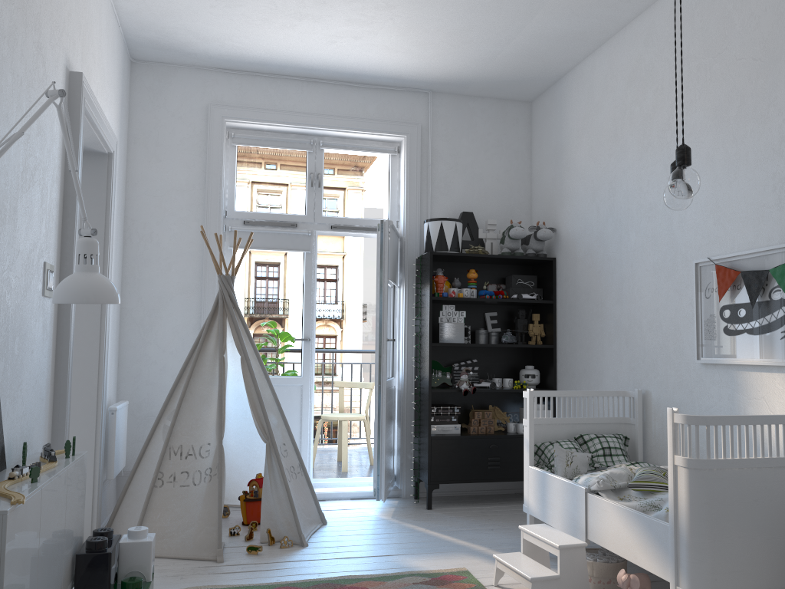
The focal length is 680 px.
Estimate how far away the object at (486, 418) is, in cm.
475.5
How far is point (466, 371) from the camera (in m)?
4.754
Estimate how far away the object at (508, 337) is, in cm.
474.8
